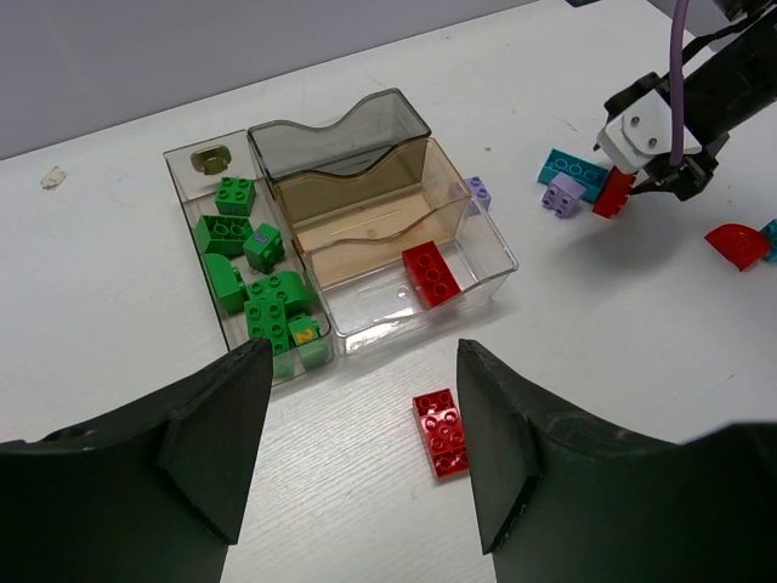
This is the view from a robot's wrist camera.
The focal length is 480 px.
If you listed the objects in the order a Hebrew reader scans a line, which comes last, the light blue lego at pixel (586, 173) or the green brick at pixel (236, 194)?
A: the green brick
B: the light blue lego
A
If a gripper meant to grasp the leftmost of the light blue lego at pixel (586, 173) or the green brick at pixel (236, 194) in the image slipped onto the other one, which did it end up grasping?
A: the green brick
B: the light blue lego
B
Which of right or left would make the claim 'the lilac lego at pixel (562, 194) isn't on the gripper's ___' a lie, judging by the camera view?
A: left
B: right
B
